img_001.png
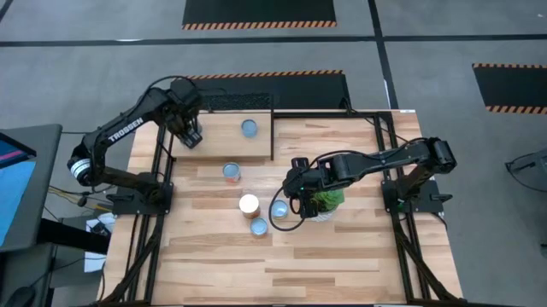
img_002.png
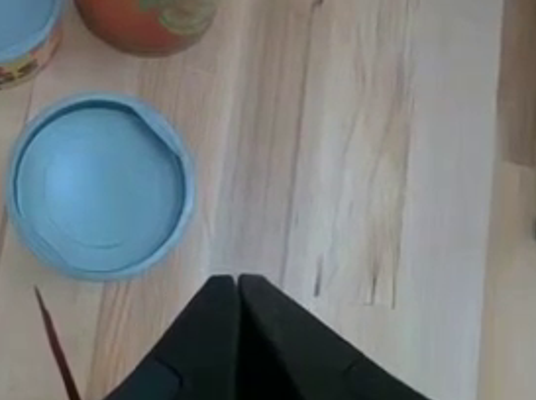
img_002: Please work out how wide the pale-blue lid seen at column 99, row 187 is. 6.4 cm
